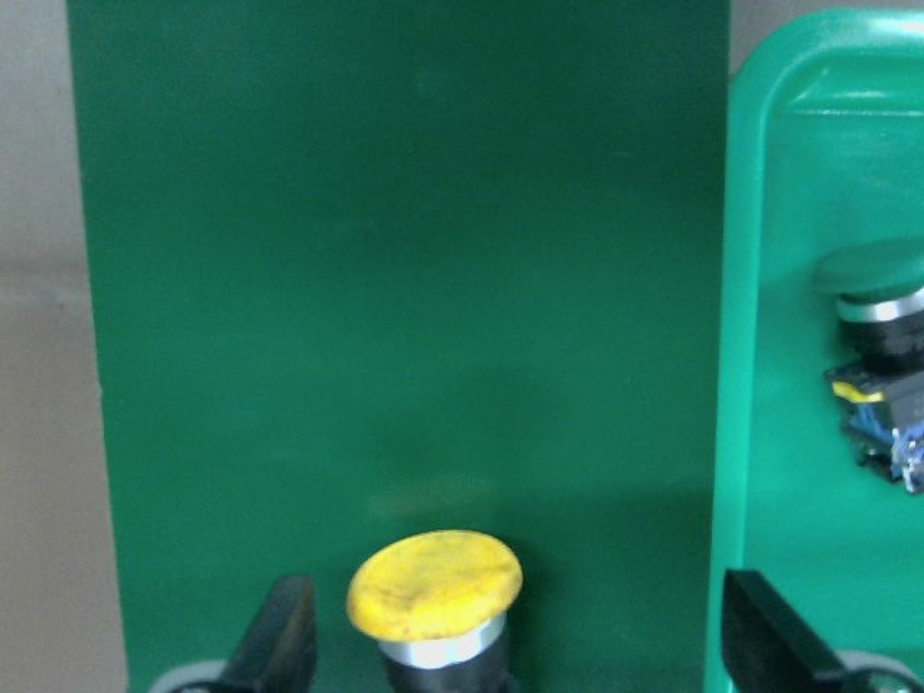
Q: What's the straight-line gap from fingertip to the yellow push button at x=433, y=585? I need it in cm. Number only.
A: 2.2
